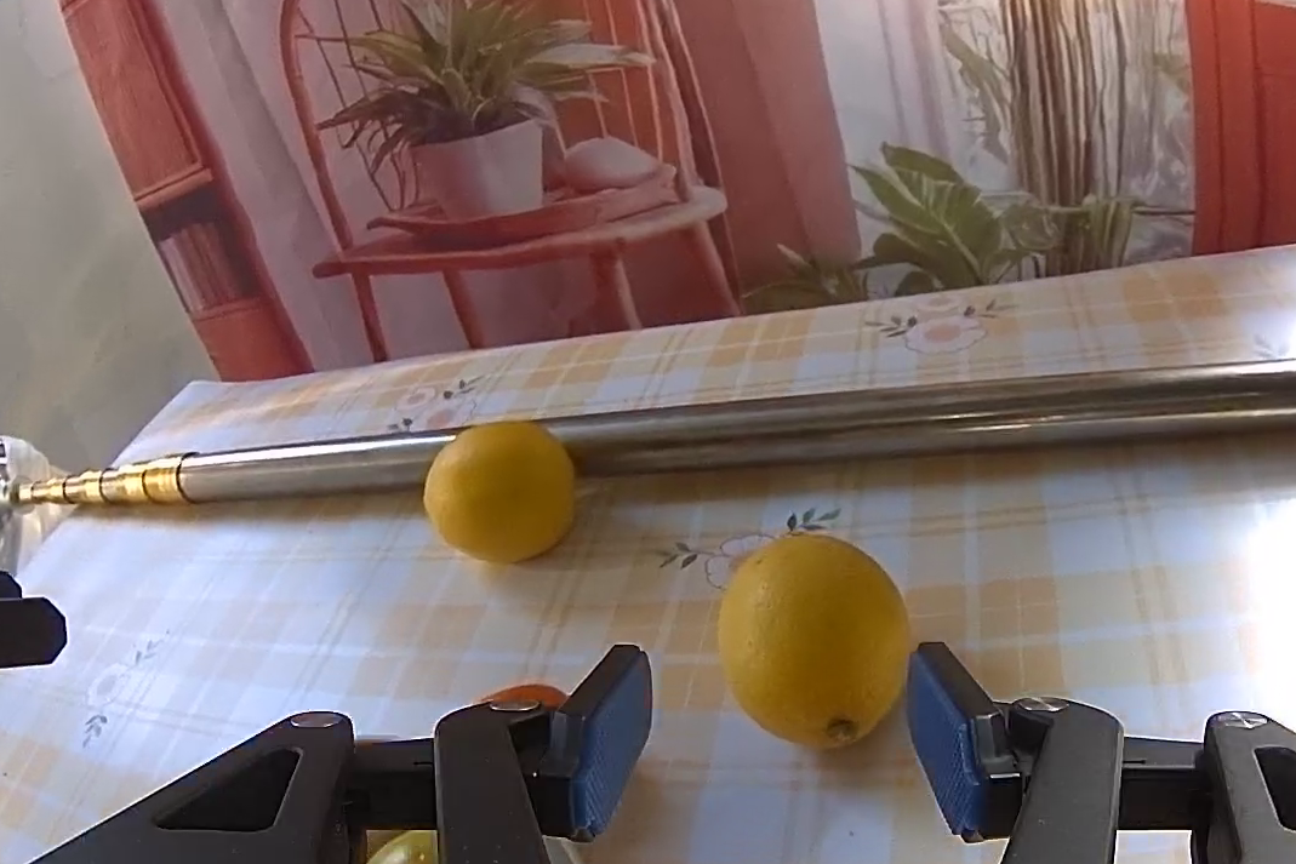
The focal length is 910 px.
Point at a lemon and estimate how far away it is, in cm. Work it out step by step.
Pixel: (498, 492)
Edge pixels: (498, 423), (498, 562)
Apparent size = 562 - 423 = 139 px
True size ~ 5.4 cm
Distance from the camera = focal length * true size / apparent size = 910 * 5.4 / 139 = 35.4 cm
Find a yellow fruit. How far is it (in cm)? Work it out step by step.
Pixel: (815, 640)
Edge pixels: (791, 741), (835, 538)
Apparent size = sqrt((835 - 791)**2 + (741 - 538)**2) = 208 px
True size ~ 5.7 cm
Distance from the camera = focal length * true size / apparent size = 910 * 5.7 / 208 = 24.9 cm
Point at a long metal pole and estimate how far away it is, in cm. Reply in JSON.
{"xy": [1212, 399], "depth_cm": 31.3}
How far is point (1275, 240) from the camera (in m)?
0.639
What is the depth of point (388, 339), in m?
0.937
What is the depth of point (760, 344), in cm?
46.4
